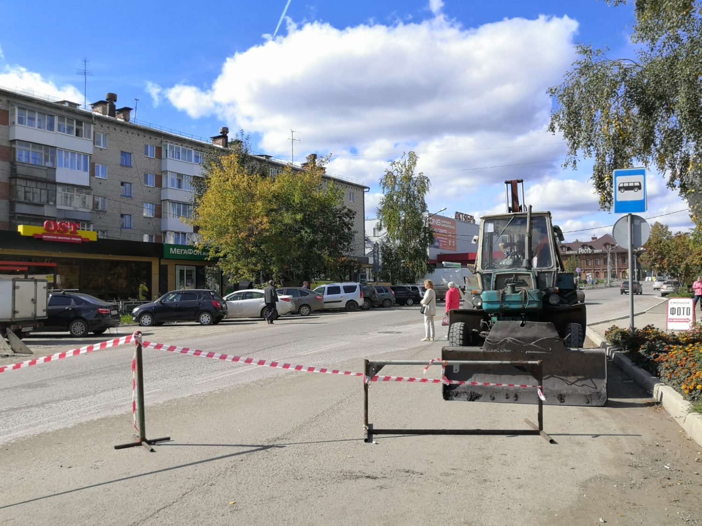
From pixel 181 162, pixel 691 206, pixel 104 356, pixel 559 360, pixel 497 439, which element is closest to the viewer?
pixel 497 439

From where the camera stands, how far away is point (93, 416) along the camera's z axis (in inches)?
273

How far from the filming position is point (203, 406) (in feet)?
24.3

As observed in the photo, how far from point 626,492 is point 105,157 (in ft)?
147

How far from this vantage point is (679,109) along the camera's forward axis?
31.1 ft

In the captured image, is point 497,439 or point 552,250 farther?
point 552,250

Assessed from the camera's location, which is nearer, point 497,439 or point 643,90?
point 497,439

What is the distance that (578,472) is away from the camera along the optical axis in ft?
15.7

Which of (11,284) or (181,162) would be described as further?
(181,162)

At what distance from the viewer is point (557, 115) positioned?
11.8 meters

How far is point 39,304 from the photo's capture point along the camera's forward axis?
1725 centimetres

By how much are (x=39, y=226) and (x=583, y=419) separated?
32013 mm

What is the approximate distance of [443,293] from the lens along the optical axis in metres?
42.8

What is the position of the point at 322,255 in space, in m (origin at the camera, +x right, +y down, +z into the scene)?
(-1.86, -0.52, 36.78)

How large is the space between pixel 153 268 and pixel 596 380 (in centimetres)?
3607

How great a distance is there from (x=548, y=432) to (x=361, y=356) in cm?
627

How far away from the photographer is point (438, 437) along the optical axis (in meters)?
5.89

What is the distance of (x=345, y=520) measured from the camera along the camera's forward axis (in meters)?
3.85

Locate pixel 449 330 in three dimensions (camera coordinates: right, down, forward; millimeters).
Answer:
(1643, 1126, 9422)

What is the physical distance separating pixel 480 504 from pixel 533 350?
11.4ft

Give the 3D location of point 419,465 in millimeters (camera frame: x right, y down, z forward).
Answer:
(603, 1786, 4992)

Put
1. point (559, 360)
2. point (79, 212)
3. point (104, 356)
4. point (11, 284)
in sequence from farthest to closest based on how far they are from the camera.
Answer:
point (79, 212), point (11, 284), point (104, 356), point (559, 360)

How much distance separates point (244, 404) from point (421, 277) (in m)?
43.9
